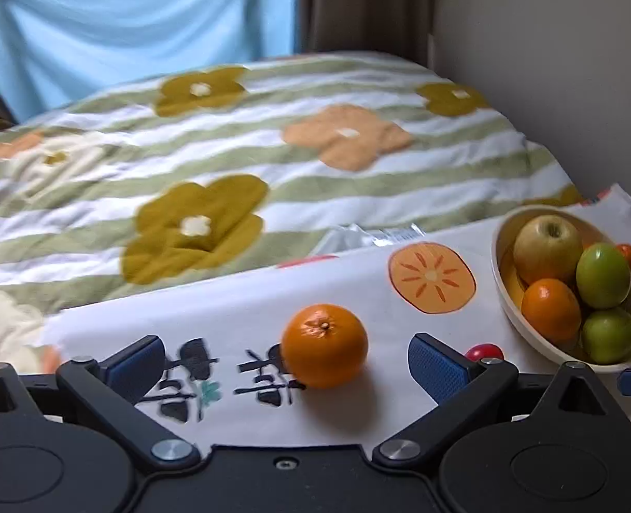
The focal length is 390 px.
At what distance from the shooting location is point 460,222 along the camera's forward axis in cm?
65.6

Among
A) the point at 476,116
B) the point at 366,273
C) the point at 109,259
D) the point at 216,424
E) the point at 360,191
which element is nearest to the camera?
the point at 216,424

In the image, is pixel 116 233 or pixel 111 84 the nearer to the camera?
pixel 116 233

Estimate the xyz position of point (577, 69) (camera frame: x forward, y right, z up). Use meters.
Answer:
(0.779, 0.724, 0.498)

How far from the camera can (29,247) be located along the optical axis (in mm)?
618

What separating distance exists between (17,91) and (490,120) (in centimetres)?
163.8

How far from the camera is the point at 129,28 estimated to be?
1120 mm

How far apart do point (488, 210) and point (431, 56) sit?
0.993 m

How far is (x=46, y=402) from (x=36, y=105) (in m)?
1.608

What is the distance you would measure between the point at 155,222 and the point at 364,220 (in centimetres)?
37.5

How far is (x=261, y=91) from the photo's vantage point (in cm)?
98.8

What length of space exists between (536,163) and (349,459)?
91.5 centimetres

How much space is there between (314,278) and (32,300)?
1.716ft

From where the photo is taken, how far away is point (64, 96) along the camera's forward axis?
3.861 ft

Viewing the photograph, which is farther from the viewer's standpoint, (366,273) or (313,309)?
(366,273)

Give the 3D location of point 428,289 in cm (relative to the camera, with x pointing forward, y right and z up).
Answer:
(33.8, 10.2, -2.9)

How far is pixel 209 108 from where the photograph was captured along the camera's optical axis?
93.8 centimetres

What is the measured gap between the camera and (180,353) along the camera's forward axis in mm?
287

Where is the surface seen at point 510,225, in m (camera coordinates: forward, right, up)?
(0.355, 0.198, 0.030)

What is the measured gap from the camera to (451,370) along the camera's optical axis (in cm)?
10.8

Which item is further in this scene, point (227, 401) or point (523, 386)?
point (227, 401)

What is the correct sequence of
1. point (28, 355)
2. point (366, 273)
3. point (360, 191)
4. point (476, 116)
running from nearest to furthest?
point (366, 273)
point (28, 355)
point (360, 191)
point (476, 116)

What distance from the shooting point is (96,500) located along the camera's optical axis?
4.3 cm
